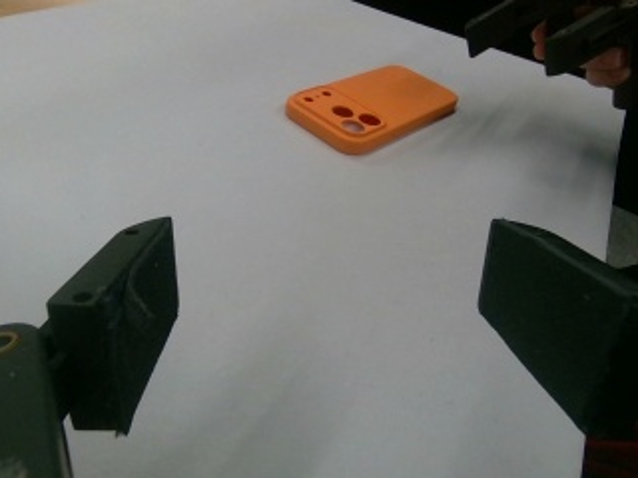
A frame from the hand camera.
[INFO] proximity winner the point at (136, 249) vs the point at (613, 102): The point at (136, 249)
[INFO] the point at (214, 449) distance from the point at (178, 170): 164mm
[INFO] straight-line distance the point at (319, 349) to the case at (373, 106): 216mm
